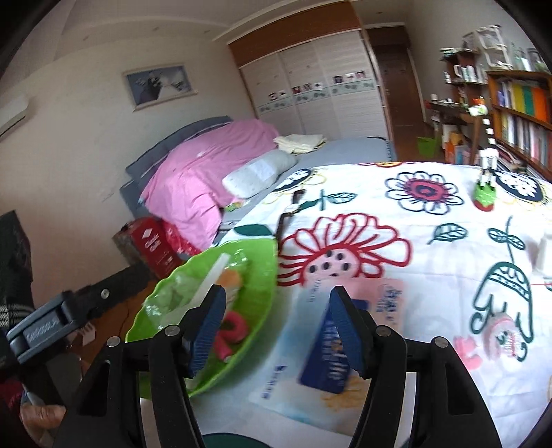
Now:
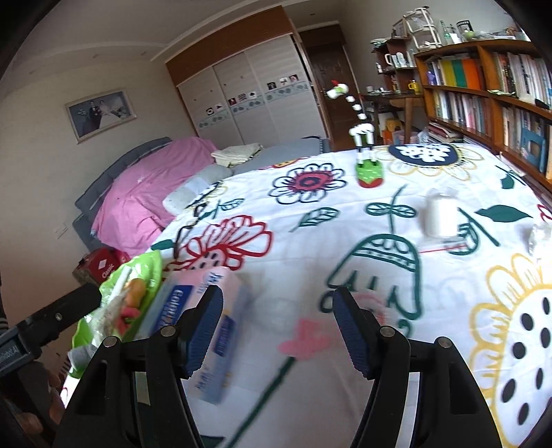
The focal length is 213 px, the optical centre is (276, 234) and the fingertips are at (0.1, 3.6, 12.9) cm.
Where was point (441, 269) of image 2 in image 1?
[543, 302]
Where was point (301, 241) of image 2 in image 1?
[441, 256]
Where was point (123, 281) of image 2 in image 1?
[219, 273]
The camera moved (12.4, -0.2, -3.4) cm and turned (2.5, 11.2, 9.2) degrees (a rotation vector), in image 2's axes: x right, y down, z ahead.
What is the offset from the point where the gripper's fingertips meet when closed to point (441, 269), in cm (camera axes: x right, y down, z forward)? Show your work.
Match in image 1: (543, 302)
Lens distortion: too large to triangulate
Depth by eye ≈ 15.5 cm
Right of the camera ≈ 15.7 cm
Down from the camera ≈ 3.4 cm
Offset = (right, down, depth) - fingertips = (15.7, 3.4, 15.5) - (0.1, 3.6, 12.9) = (15.6, -0.2, 2.6) cm
Between the fingers? no
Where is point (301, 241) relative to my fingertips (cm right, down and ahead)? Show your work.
Match in image 1: (441, 256)
Lens distortion: too large to triangulate
Depth by eye ≈ 25.8 cm
Right of the camera = (x - centre x) · depth / focal length = (301 - 276) · 25.8 / 213 = 3.0 cm
Down from the camera = (y - centre y) · depth / focal length = (241 - 234) · 25.8 / 213 = 0.8 cm
Offset = (right, down, depth) - fingertips = (3.0, 0.8, 25.8) - (0.1, 3.6, 12.9) = (2.9, -2.8, 12.9) cm
Between the fingers? no
